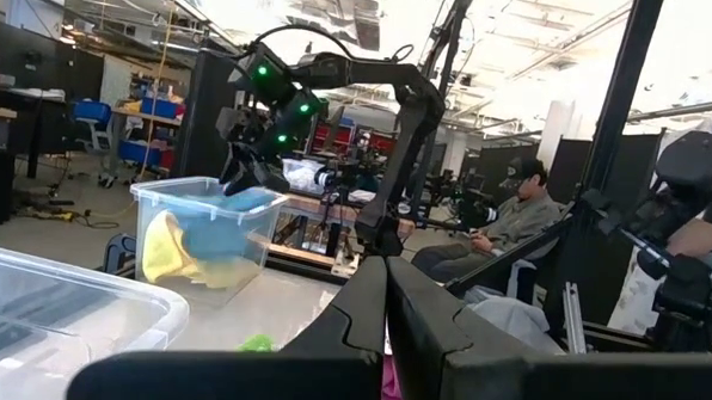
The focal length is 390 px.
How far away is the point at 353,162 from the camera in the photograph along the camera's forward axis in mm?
2039

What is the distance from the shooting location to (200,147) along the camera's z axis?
359.9 cm

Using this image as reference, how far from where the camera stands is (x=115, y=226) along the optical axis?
3391 millimetres

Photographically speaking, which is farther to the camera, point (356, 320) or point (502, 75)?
point (502, 75)

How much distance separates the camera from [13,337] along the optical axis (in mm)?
262

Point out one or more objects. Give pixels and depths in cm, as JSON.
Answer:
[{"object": "person", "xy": [523, 217], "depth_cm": 229.5}]

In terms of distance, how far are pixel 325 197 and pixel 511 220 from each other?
3.741 ft

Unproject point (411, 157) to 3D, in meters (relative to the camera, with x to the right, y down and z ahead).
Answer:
(0.108, -0.084, 0.760)

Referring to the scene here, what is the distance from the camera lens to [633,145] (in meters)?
3.120

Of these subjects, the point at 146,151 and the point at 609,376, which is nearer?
the point at 609,376

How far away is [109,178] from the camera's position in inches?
184.14

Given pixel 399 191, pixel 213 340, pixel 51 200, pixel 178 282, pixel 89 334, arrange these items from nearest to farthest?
pixel 89 334
pixel 213 340
pixel 178 282
pixel 399 191
pixel 51 200

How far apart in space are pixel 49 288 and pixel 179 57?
5.731m

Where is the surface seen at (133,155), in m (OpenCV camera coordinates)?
(-2.722, -0.540, 4.686)

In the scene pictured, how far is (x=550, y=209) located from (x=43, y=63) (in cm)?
488.3

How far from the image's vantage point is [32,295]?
10.25 inches

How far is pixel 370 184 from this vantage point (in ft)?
6.773

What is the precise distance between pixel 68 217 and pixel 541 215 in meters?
3.752
